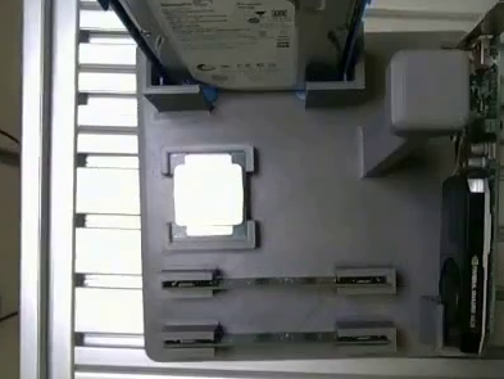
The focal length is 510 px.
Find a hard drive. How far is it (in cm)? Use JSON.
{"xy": [240, 21], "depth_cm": 22.1}
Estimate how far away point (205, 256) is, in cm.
32.3
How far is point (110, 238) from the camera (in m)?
0.334
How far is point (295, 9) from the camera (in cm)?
21.3
